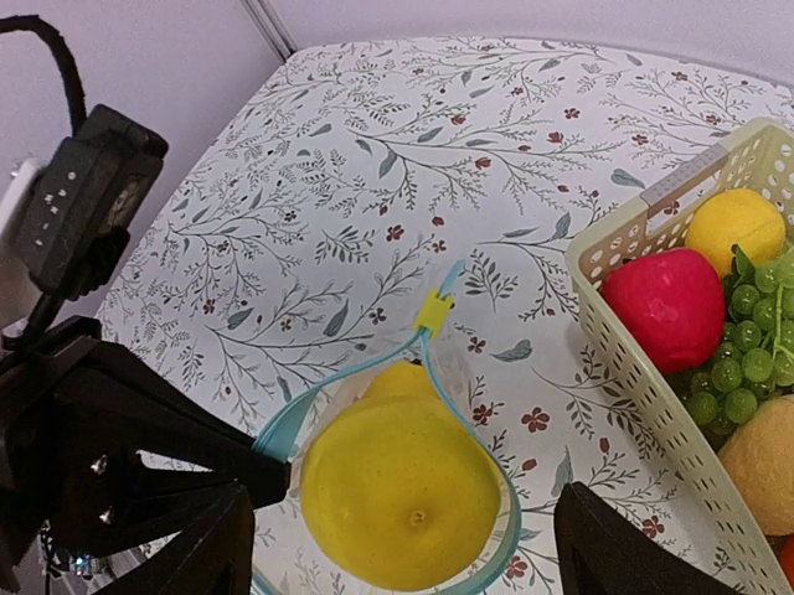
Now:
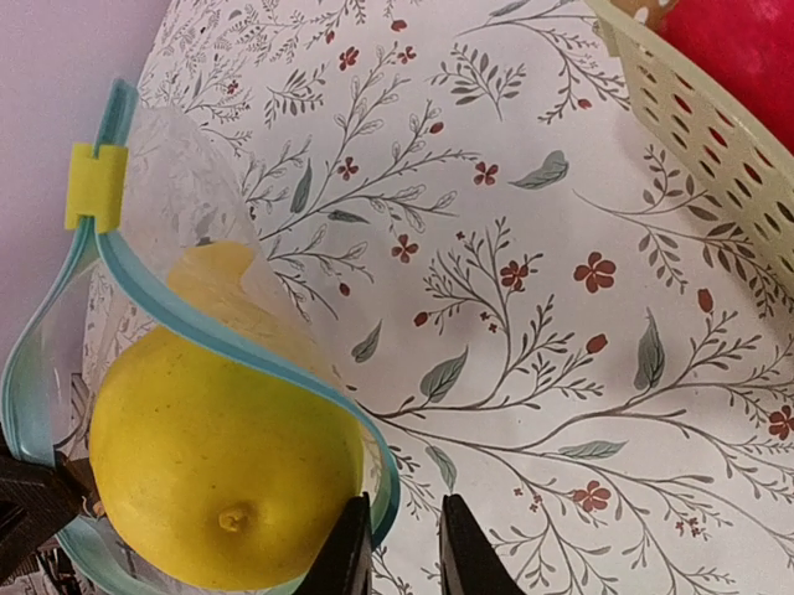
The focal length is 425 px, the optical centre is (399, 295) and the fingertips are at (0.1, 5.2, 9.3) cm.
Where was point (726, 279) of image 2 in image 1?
[620, 433]
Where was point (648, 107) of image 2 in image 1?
[588, 323]
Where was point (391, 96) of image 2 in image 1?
[421, 273]
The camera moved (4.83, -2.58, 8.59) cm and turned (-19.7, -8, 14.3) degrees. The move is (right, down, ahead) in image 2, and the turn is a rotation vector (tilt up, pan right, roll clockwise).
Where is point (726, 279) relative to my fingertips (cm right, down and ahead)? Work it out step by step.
In image 1: (620, 433)
Lens distortion: too large to triangulate
Estimated depth ≈ 13.2 cm
Right of the camera ≈ 12.8 cm
Down from the camera ≈ -0.6 cm
Offset = (right, down, depth) - fingertips = (12.8, -0.6, 13.2) - (0.1, 5.2, 9.3) = (12.7, -5.8, 3.9) cm
Between the fingers? no
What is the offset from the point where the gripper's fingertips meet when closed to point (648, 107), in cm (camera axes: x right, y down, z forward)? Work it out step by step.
In image 1: (588, 323)
Lens distortion: too large to triangulate
Estimated depth ≈ 12.7 cm
Right of the camera ≈ 9.2 cm
Down from the camera ≈ -6.9 cm
Offset = (right, down, depth) - fingertips = (9.2, -6.9, 12.7) - (0.1, 5.2, 9.3) = (9.1, -12.1, 3.4) cm
Between the fingers? no
